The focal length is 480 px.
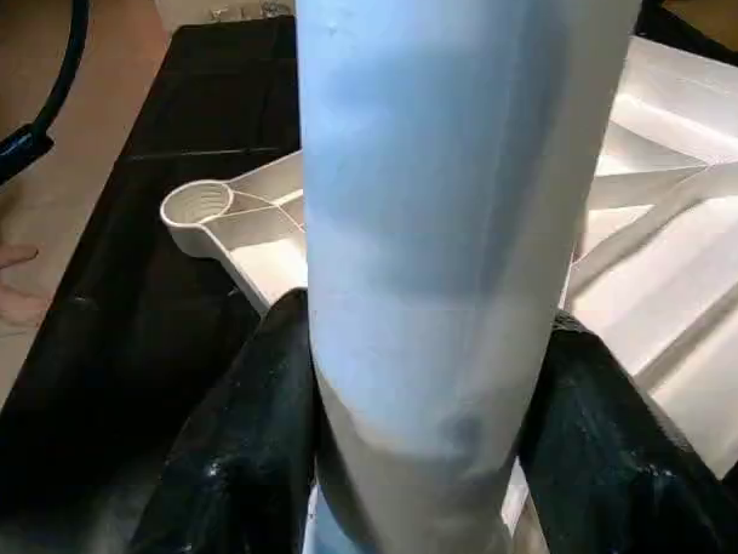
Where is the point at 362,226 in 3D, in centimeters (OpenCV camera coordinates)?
(-0.1, -0.6, 6.0)

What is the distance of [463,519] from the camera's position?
84 mm

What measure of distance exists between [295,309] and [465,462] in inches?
1.55

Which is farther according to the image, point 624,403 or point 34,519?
point 34,519

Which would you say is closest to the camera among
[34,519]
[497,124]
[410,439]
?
[497,124]

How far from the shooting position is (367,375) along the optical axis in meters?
0.069

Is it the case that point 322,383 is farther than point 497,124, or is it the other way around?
point 322,383

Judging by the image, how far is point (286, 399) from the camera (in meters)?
0.069

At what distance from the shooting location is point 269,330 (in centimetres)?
8.1

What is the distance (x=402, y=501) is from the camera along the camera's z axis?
7.9 centimetres

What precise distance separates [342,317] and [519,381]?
0.098 ft

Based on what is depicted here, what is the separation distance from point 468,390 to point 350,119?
0.136 feet

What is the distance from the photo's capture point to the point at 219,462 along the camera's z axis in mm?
57

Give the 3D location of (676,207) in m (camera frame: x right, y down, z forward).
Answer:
(0.255, -0.057, 0.385)

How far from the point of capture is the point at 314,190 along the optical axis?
6.5cm

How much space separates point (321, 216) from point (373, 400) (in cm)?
2.8

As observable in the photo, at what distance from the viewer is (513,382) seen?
7.2 centimetres

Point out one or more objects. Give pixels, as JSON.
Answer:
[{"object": "open socket", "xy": [196, 205]}]
